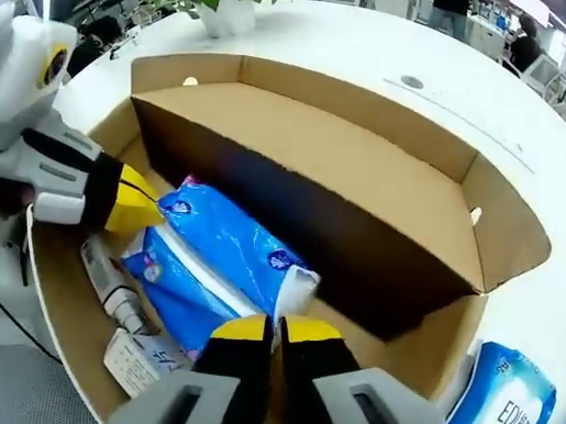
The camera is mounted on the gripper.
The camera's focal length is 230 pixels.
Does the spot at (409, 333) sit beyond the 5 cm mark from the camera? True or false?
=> true
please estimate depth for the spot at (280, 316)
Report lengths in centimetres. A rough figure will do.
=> Maybe 11 cm.
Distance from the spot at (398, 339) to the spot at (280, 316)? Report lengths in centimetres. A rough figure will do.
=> They're about 8 cm apart.
